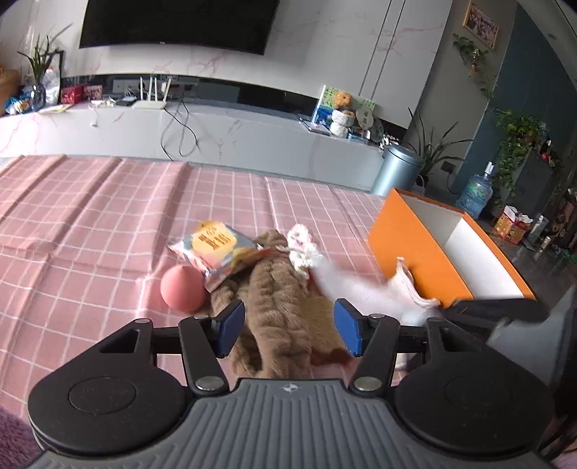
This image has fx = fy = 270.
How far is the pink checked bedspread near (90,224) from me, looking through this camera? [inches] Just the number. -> 13
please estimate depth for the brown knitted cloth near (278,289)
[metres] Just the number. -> 0.28
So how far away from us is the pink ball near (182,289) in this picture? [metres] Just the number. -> 0.26
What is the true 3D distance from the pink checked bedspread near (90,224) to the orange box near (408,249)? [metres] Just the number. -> 0.50
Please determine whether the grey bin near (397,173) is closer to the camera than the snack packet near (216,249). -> No
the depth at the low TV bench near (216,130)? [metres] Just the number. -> 1.38
